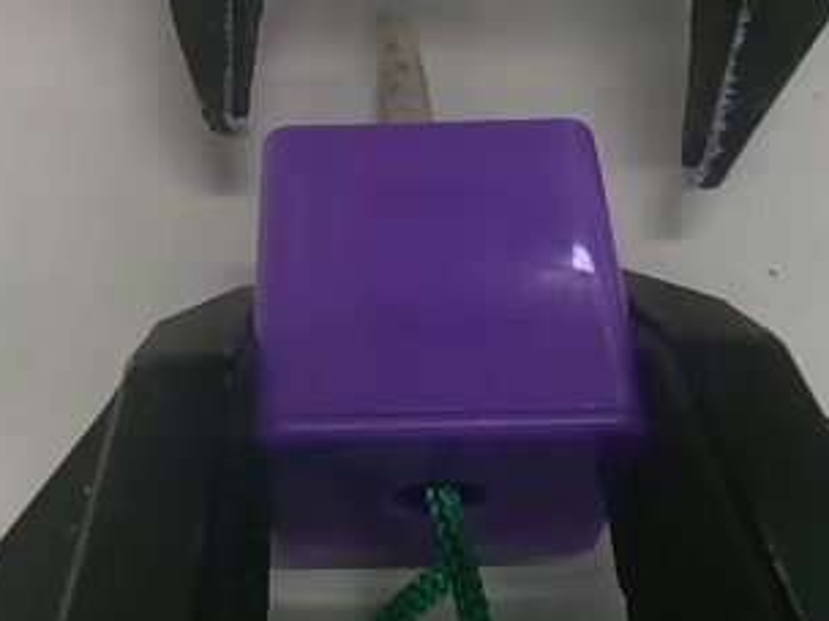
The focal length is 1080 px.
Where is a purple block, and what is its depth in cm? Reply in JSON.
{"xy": [445, 339], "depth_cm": 7.9}
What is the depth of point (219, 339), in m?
0.079
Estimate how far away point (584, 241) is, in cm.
8.3
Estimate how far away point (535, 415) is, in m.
0.075
